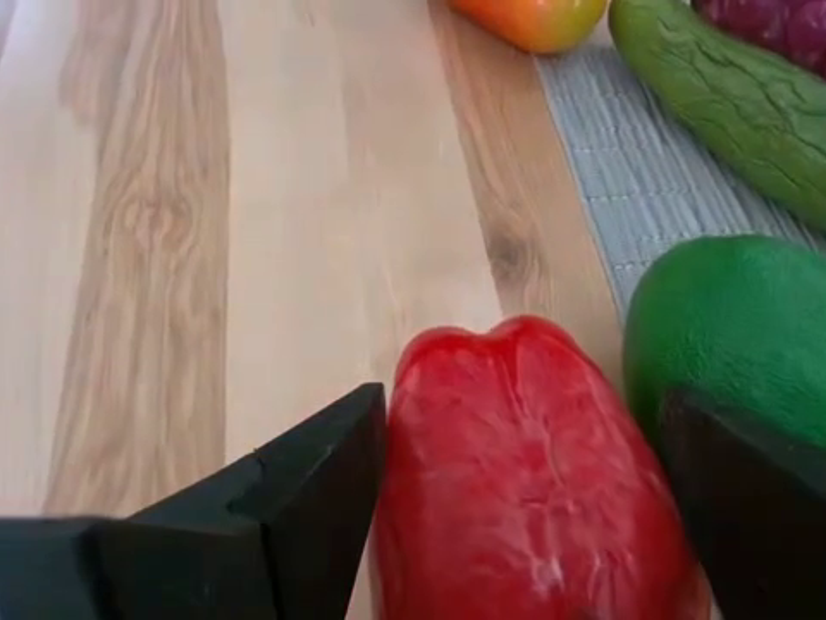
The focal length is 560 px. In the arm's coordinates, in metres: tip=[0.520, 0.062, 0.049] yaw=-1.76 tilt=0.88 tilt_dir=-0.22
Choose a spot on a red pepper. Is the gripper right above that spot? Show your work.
Red pepper: at (527, 474)
Where the gripper would land: (522, 407)
Error right in the image ≈ 0.000 m
Error up in the image ≈ -0.015 m
Image right, in the arm's axes = (cos(yaw), sin(yaw)) = (cos(-1.76), sin(-1.76)) = (-0.188, -0.982)
Image up, in the arm's axes = (-sin(yaw), cos(yaw)) = (0.982, -0.188)
Move = error right × image right + error up × image up = 0.000 × (-0.188, -0.982) + (-0.015) × (0.982, -0.188) = (-0.015, 0.003) m
Goal = tip + move = (0.520, 0.062) + (-0.015, 0.003) = (0.505, 0.065) m
Distance to move = √((-0.015)² + 0.003²) = 0.015 m
Lined up (within 0.02 m)? 0.015 < 0.02, so yes
